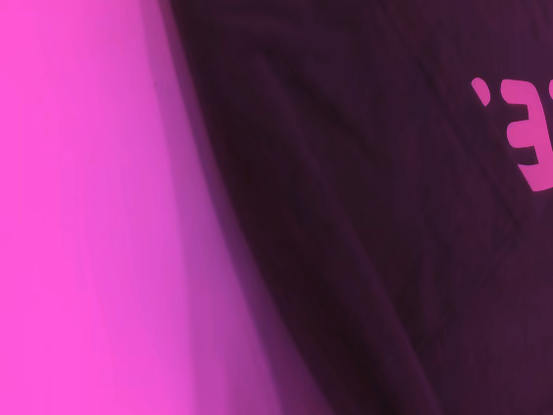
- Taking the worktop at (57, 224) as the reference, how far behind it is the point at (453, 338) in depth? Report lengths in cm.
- 6.6 centimetres
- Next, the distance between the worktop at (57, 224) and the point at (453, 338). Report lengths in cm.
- 14.8 centimetres
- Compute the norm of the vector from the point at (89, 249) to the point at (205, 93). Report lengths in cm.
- 6.3 centimetres
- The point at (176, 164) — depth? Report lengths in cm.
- 18.3 centimetres
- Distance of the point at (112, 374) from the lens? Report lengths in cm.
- 15.9 centimetres
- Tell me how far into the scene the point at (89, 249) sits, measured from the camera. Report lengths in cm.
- 16.3 centimetres
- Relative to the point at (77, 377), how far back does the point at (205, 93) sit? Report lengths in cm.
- 3.8 centimetres
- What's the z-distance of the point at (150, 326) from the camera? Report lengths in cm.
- 16.7 centimetres
